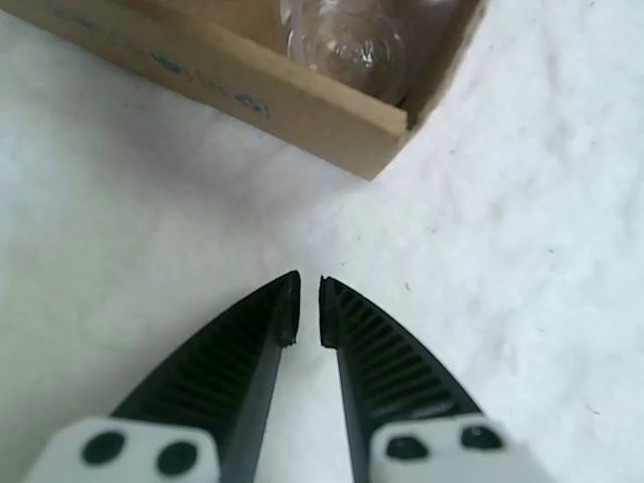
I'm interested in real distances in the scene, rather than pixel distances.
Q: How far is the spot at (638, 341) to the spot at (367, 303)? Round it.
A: 8 centimeters
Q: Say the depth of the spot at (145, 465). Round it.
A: 7 centimeters
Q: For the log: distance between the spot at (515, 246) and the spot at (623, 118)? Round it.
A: 5 centimeters
